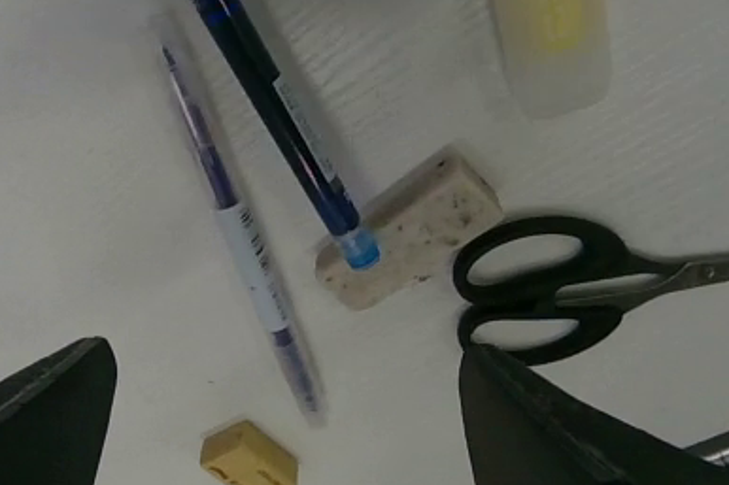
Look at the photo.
<question>If this photo were rotated 90 degrees counterclockwise, would the speckled off-white eraser located at x=440, y=204 end up above or below the small yellow eraser located at x=238, y=457?</question>
<answer>Above.</answer>
<question>If the small yellow eraser located at x=238, y=457 were in the middle of the frame, which direction, right or left, would the camera turn to put the speckled off-white eraser located at x=440, y=204 there instead?</question>
<answer>Right.</answer>
<question>Cropping slivers off the image's lower edge, which object is lost sooner, the speckled off-white eraser located at x=440, y=204 or the small yellow eraser located at x=238, y=457?</question>
<answer>The small yellow eraser.</answer>
